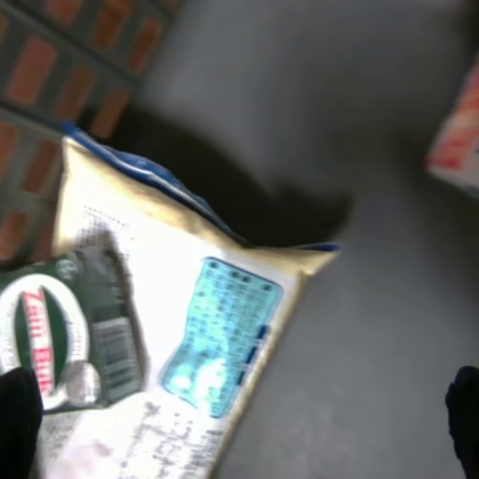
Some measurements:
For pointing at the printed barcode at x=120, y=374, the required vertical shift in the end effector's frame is down.
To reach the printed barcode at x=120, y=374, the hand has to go left.
